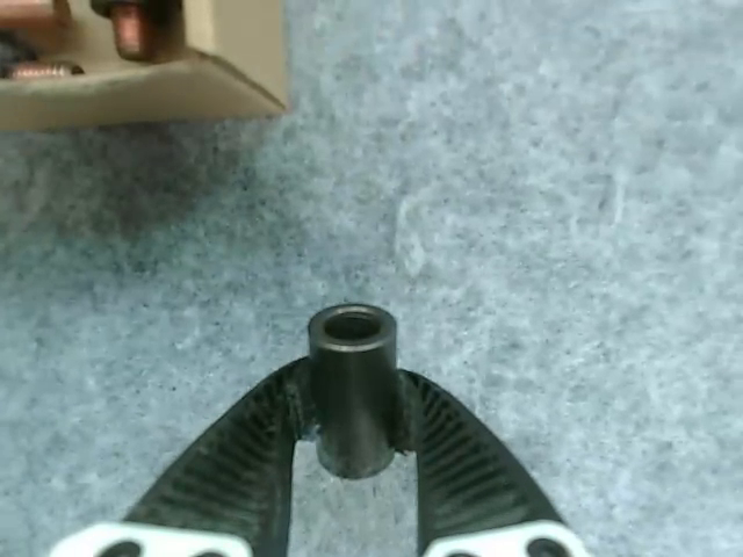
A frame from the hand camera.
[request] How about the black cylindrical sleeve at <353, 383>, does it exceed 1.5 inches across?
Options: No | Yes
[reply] No
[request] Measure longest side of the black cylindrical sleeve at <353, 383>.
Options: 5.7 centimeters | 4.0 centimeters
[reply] 4.0 centimeters
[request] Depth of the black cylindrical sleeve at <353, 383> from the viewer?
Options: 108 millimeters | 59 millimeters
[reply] 108 millimeters
